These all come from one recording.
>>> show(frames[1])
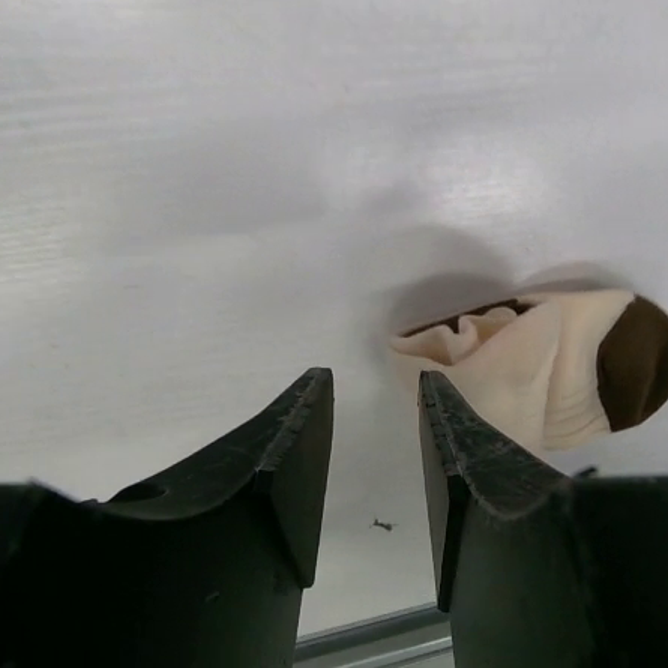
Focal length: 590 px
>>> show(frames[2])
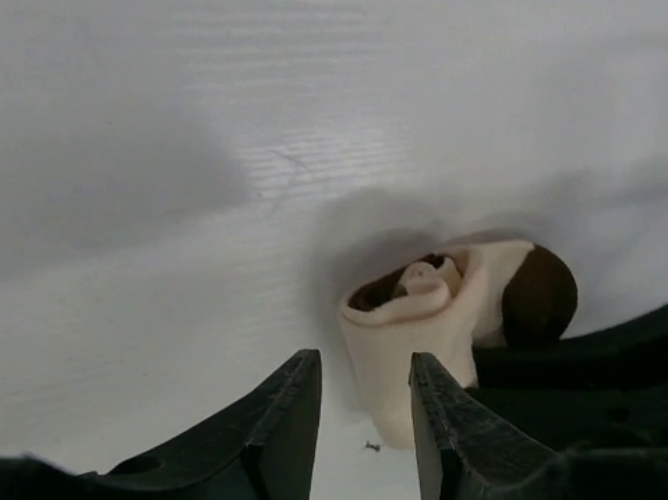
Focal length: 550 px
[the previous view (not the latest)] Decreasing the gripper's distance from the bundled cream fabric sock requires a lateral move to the right.
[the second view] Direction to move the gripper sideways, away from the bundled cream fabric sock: left.
